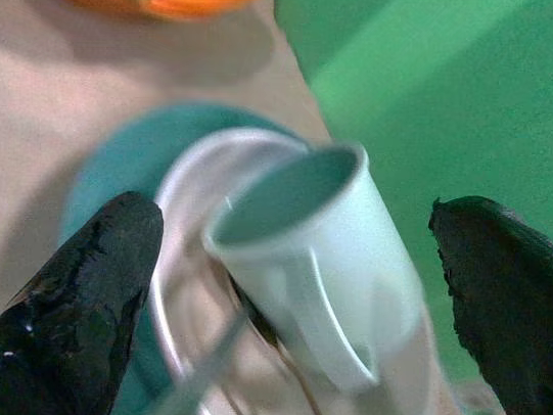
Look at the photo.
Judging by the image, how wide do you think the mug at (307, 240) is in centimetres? 6.5 cm, roughly.
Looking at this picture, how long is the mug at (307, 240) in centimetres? close to 9.5 cm
